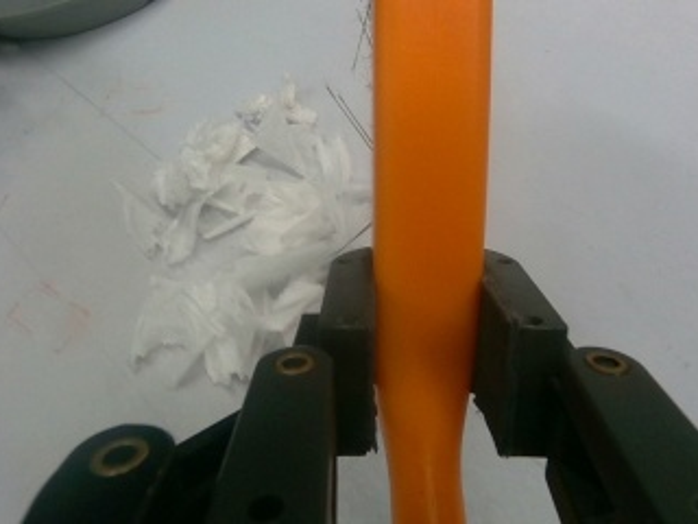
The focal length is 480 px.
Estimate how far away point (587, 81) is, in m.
0.269
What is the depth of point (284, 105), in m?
0.290
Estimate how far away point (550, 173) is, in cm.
24.5
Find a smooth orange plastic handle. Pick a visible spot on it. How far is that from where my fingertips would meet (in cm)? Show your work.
Where the fingertips would meet: at (416, 289), depth: about 11.2 cm
Smooth orange plastic handle: at (432, 44), depth: about 8.3 cm
Forward = object depth - fingertip depth = 8.3 - 11.2 = -2.9 cm
Right of the fingertips: about 0.1 cm
Down from the fingertips: about -4.5 cm
Straight-line distance = sqrt(forward^2 + right^2 + down^2) = sqrt((-2.9)^2 + 0.1^2 + (-4.5)^2) = 5.4 cm
